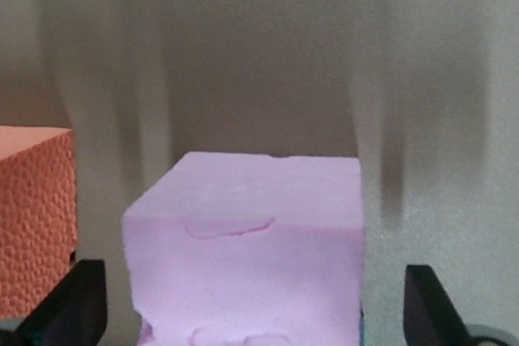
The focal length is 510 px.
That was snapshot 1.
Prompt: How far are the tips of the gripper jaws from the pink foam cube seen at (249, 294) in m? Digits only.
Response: 0.040

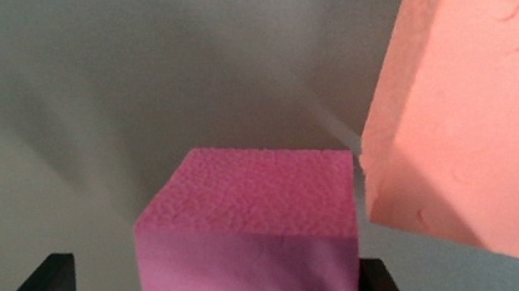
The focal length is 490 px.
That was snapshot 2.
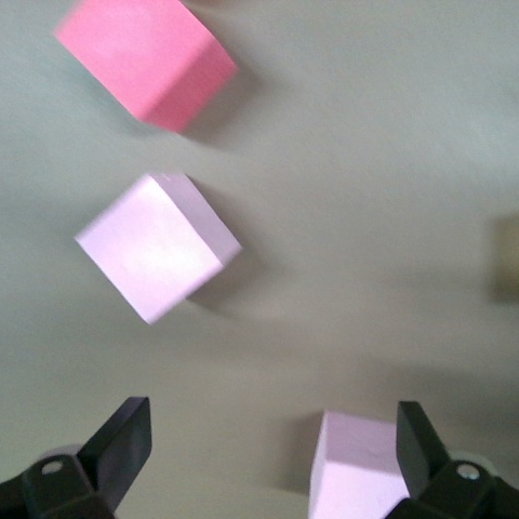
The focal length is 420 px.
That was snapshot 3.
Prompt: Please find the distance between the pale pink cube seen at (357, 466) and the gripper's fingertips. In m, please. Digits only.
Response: 0.119

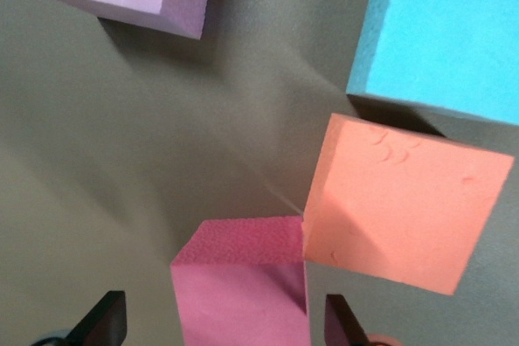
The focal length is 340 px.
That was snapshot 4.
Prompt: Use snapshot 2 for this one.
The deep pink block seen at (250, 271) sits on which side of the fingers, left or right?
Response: right

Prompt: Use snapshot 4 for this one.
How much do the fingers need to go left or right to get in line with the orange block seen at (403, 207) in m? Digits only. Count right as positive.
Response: 0.070

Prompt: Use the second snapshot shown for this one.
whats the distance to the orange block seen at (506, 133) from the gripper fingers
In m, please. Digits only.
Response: 0.104

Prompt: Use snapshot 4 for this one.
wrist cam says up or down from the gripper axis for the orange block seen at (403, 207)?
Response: up

